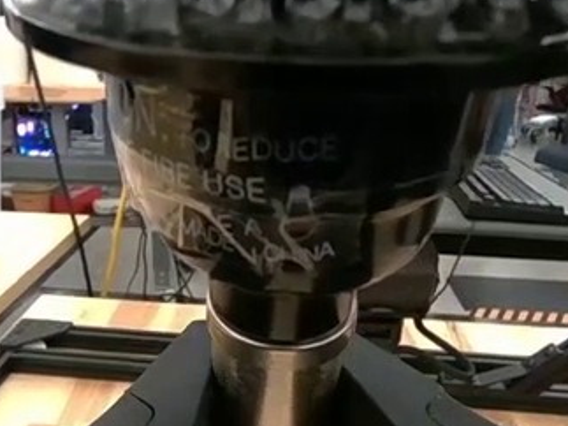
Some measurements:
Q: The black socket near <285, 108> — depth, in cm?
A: Around 5.5cm
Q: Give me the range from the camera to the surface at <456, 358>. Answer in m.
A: Around 0.528m
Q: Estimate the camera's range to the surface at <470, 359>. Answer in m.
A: Around 0.531m
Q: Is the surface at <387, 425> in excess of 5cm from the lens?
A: Yep
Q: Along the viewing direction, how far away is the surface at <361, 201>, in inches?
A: Around 2.4in
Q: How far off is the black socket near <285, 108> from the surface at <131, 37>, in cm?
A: Around 1.6cm
